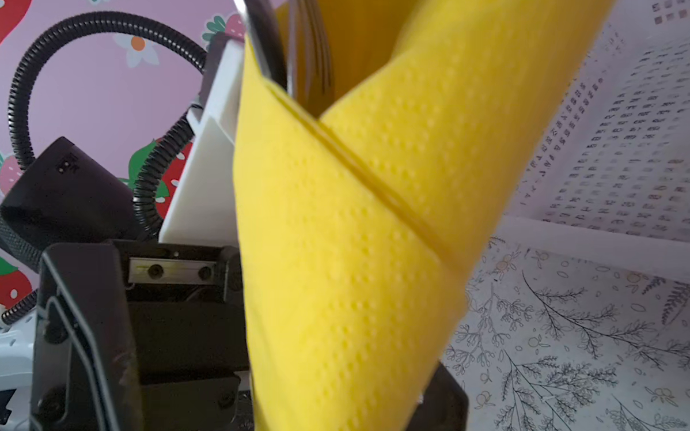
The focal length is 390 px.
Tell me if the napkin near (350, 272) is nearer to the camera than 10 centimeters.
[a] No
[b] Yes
b
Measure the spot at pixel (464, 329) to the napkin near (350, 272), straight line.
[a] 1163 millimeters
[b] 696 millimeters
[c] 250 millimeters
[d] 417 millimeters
d
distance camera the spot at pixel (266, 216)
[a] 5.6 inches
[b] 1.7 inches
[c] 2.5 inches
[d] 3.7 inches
c
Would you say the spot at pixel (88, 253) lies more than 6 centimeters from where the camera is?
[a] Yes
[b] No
a
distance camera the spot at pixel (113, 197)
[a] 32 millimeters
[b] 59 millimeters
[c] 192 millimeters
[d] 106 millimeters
c
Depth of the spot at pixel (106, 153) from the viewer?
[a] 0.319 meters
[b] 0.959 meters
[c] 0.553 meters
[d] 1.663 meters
c
